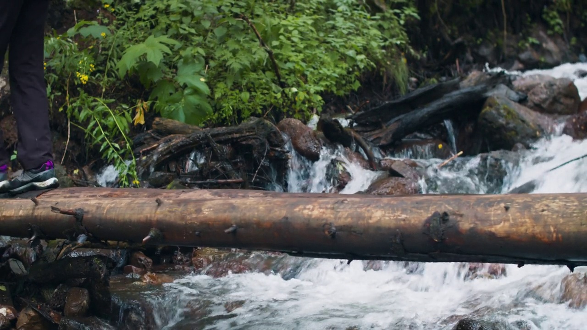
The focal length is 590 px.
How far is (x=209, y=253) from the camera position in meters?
5.31

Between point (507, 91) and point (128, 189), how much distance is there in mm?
6299

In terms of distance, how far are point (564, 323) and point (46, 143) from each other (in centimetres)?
351

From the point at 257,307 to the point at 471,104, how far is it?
16.1 ft

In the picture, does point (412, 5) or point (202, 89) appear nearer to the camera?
point (202, 89)

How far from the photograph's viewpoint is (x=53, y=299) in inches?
153

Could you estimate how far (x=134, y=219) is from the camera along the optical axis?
3137 millimetres

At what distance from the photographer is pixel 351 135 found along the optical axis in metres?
7.12

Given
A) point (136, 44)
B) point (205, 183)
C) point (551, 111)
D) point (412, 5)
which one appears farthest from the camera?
point (412, 5)

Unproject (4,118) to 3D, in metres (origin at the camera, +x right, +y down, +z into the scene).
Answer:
(-3.16, -0.51, 6.39)

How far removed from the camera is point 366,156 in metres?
7.16

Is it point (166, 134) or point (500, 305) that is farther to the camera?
point (166, 134)

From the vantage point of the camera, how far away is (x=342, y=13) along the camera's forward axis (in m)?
8.84

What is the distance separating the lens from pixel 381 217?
8.50 ft

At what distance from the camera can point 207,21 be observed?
7.27 meters

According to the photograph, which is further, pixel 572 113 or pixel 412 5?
pixel 412 5

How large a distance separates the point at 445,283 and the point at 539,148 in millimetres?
3351

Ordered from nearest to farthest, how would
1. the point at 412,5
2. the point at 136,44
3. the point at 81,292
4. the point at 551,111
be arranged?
the point at 81,292, the point at 136,44, the point at 551,111, the point at 412,5

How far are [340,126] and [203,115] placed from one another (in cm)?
162

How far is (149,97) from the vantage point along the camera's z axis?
698 centimetres

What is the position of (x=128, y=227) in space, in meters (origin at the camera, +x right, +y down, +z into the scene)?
(-0.89, 0.34, 3.16)

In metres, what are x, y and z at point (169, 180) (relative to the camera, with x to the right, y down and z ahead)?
(-1.26, 0.16, 5.95)

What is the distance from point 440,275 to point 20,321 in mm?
3144
